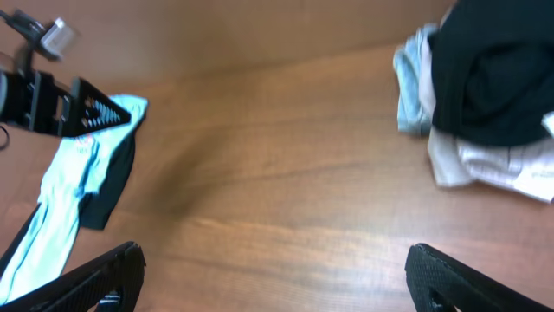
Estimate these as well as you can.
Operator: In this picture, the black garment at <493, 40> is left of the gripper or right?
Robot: Right
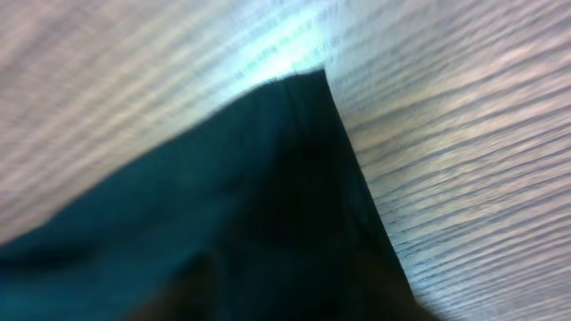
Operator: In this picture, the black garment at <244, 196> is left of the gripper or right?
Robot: Left
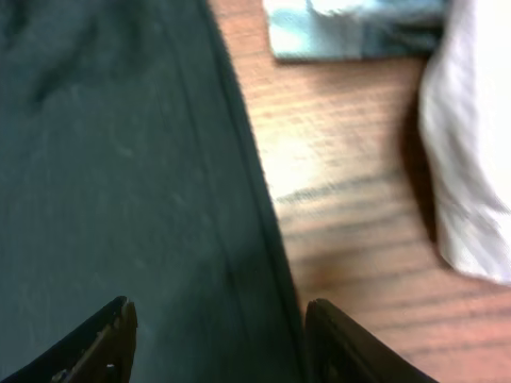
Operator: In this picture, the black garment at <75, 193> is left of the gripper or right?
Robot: Left
